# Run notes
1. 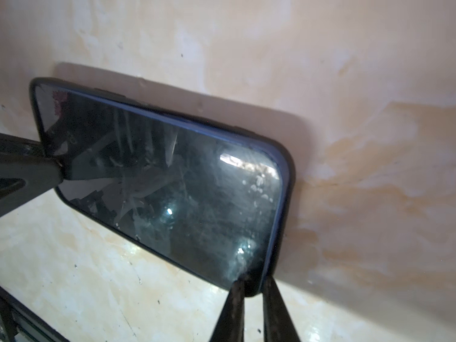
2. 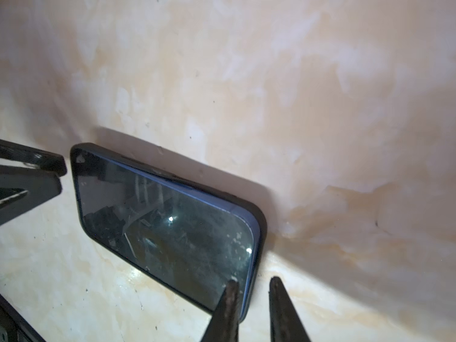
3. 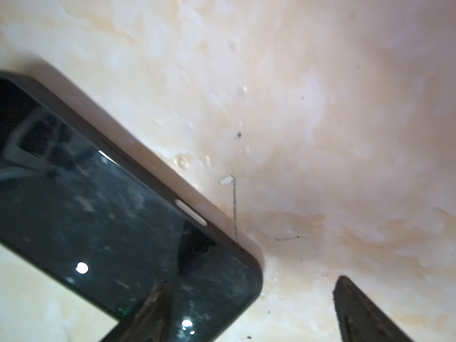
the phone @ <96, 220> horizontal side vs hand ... Left.
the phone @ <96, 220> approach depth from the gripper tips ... 2 cm.
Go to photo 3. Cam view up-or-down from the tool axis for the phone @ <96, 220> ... Up.
